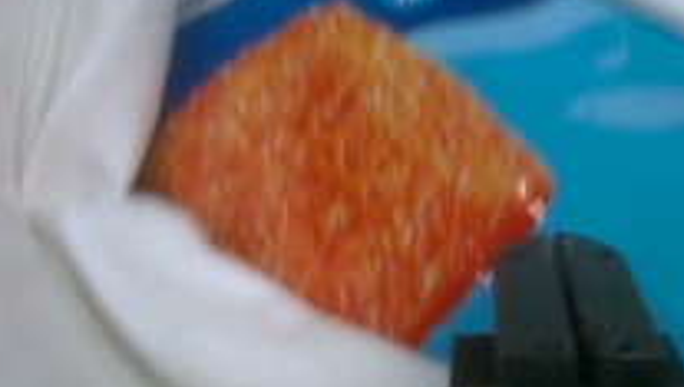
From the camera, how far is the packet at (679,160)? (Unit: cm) Looks like 12.1 centimetres.
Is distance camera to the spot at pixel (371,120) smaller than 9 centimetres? No.
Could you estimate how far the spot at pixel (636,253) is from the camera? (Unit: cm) Close to 10.8 centimetres.
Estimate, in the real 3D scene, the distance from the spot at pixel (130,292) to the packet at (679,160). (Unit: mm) They're about 97 millimetres apart.
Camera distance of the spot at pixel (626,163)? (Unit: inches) 4.8 inches or so.
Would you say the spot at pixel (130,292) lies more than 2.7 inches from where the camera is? Yes.
